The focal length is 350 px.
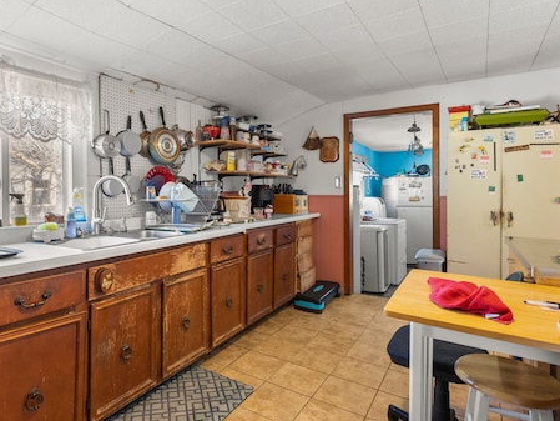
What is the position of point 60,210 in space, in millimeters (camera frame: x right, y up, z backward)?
(-1512, 0, -2243)

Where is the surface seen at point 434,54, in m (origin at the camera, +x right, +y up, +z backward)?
(1.22, 1.24, -2.88)

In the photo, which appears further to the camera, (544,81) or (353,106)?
(353,106)

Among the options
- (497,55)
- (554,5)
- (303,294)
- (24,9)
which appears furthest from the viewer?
(303,294)

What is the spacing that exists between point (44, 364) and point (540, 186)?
12.0 feet

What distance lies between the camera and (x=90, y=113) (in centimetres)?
234

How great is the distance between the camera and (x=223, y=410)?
1.89 metres

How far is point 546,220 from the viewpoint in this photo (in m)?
3.05

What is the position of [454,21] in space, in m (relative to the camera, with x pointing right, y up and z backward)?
(1.12, 1.22, -2.35)

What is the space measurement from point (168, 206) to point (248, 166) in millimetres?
1086

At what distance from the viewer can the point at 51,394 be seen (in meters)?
1.41

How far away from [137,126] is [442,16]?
7.43 feet

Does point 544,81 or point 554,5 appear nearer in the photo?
point 554,5

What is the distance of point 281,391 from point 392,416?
625 millimetres

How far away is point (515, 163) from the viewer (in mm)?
3126

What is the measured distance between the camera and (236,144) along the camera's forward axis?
3.36 meters

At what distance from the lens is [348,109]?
4.05 meters

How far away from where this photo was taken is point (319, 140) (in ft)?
13.7

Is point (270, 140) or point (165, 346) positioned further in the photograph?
point (270, 140)

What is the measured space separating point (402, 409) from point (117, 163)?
96.0 inches

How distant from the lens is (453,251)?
3.36 metres

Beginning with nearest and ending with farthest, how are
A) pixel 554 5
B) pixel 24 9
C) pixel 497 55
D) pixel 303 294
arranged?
pixel 24 9
pixel 554 5
pixel 497 55
pixel 303 294

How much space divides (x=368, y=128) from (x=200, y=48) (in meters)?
3.82
